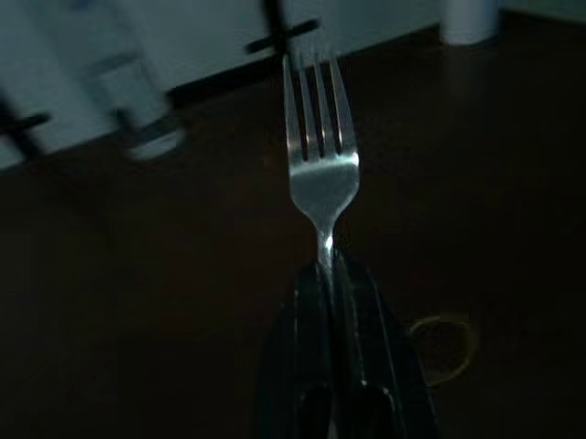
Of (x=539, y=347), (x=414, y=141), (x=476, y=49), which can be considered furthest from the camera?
(x=476, y=49)

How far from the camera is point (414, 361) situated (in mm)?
74

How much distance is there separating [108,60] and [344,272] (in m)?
0.43

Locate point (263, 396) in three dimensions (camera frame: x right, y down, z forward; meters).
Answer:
(-0.006, 0.034, 0.072)

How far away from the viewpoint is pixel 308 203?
114mm

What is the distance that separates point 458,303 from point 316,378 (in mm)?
185

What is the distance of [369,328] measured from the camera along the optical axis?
0.08m

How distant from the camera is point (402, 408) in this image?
6.7cm

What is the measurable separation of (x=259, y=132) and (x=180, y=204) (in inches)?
5.97

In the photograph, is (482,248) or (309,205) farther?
(482,248)

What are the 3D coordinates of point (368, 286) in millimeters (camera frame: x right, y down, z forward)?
(16, 15, 85)

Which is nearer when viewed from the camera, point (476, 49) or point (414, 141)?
point (414, 141)

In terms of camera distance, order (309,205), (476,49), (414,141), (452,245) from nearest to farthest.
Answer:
1. (309,205)
2. (452,245)
3. (414,141)
4. (476,49)

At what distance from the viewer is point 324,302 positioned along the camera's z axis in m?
0.08

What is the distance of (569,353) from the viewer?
0.19 meters

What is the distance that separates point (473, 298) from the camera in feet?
0.75

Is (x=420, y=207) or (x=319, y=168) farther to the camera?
(x=420, y=207)

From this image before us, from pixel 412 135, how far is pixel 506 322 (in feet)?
0.76

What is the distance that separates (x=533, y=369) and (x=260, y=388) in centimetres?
17.7

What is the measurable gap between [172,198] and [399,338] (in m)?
0.36

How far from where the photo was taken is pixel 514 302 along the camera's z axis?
220 millimetres

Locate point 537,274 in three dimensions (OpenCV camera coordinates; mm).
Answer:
(148, 34, 230)

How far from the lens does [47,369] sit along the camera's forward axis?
25.5cm
